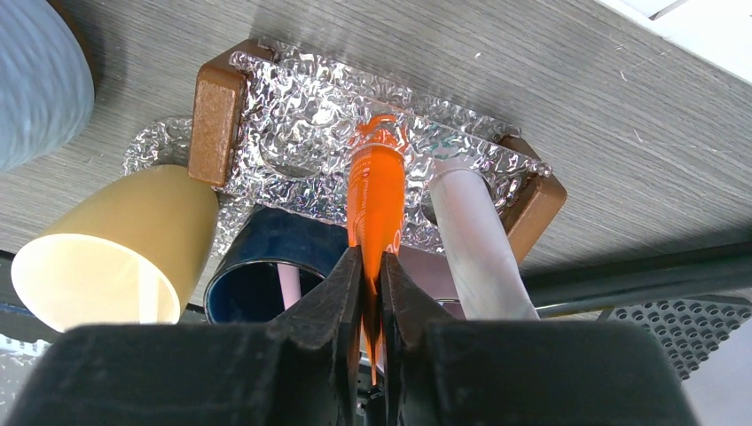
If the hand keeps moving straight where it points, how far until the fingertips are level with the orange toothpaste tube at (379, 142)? 6.5 centimeters from the fingertips.
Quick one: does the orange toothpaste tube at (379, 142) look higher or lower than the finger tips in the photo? The orange toothpaste tube at (379, 142) is higher in the photo.
